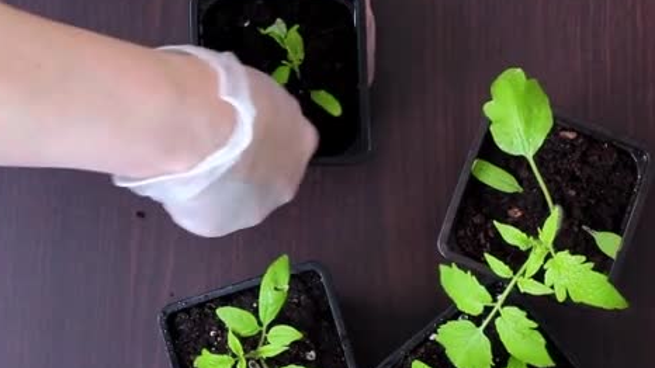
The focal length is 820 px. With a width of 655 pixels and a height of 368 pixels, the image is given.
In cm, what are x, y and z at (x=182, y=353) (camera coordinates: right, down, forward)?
(-10, 12, 58)

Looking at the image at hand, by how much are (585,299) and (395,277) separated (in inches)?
7.1

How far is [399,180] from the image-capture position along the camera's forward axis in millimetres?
655

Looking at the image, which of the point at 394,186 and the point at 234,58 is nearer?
the point at 234,58

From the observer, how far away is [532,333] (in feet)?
1.70

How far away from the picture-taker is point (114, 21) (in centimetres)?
68

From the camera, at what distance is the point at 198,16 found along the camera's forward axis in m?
0.61

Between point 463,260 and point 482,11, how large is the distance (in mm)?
217

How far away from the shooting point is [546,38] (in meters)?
0.67

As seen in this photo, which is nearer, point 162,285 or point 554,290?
point 554,290

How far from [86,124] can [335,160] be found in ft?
0.76

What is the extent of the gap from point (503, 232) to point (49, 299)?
36cm

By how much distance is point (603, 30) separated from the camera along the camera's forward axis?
67 centimetres

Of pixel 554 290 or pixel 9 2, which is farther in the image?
pixel 9 2

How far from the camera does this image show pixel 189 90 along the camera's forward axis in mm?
467

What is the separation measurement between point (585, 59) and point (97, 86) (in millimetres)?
417

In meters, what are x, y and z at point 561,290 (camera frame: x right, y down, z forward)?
(0.15, 0.07, 0.51)

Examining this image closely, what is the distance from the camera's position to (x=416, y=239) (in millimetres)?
650

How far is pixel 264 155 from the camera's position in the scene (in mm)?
545

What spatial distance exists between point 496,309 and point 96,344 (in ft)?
1.03

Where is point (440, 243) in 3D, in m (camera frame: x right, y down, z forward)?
(0.08, 0.04, 0.59)
